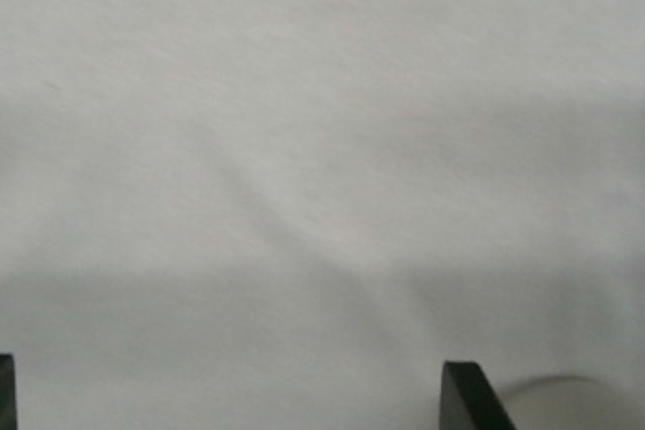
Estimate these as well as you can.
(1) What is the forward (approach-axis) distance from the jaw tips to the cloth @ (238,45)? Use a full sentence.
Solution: Looking down the gripper's axis, the fingertips are behind the cloth @ (238,45) by 11.6cm.
